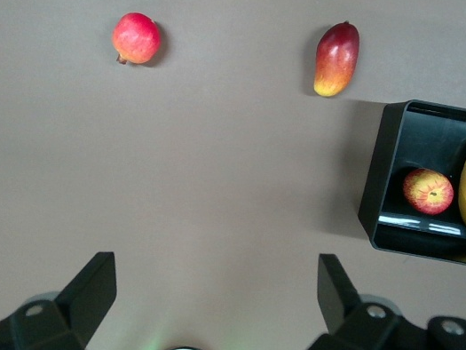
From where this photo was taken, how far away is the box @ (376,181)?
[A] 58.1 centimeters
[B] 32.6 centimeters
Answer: A
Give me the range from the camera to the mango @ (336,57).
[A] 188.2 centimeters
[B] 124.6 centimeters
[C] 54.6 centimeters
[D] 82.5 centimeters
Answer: C
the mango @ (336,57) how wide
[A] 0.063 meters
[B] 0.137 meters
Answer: A
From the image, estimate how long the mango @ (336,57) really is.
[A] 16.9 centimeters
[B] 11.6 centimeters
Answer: B
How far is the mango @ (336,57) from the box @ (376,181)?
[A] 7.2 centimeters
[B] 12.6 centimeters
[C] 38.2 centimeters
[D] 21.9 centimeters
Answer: D
